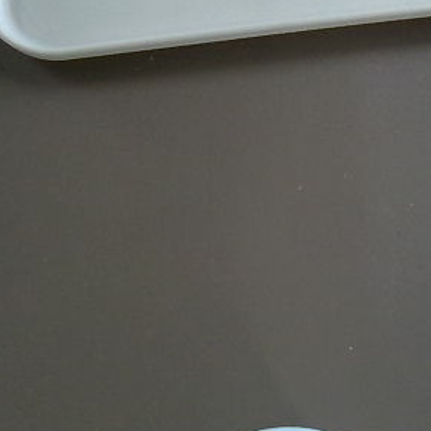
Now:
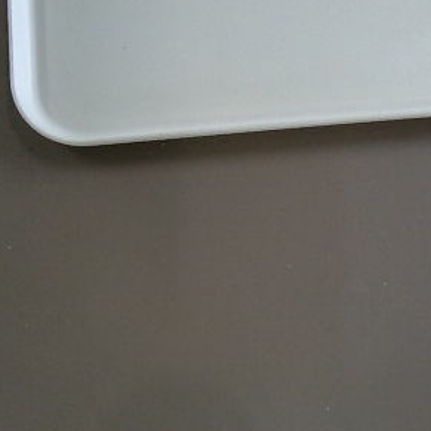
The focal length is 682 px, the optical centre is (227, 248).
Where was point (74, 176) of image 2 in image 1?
[52, 96]
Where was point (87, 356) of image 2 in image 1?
[72, 298]
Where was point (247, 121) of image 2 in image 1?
[247, 26]
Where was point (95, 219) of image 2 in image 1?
[77, 143]
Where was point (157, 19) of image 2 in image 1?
out of view
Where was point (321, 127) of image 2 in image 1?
[331, 33]
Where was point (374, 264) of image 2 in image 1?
[399, 182]
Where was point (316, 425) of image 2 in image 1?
[341, 368]
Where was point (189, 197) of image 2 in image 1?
[184, 114]
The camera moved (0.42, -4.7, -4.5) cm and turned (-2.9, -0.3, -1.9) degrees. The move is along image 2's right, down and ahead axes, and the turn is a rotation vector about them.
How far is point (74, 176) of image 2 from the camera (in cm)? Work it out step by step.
Match in image 1: (52, 96)
Lens distortion: small
With the camera's turn undone = (52, 96) rotated by (2.9, 0.3, 1.9) degrees = (59, 54)
Shift in y = 54 - 176 = -122 px
Pixels from centre = 54 - 248 = -194 px
Depth = (focal length * move down - pixels from centre * move ahead) / shift = (682 * (-4.7) - (-194) * (-4.5)) / (-122) = (-3205.4 - 873) / (-122) = -4078.4 / (-122) = 33.4 cm
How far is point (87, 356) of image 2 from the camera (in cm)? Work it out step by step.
Match in image 1: (72, 298)
Lens distortion: small
With the camera's turn undone = (72, 298) rotated by (2.9, 0.3, 1.9) degrees = (75, 258)
Shift in y = 258 - 356 = -98 px
Pixels from centre = 258 - 248 = 10 px
Depth = (focal length * move down - pixels from centre * move ahead) / shift = (682 * (-4.7) - 10 * (-4.5)) / (-98) = (-3205.4 - (-45)) / (-98) = -3160.4 / (-98) = 32.2 cm
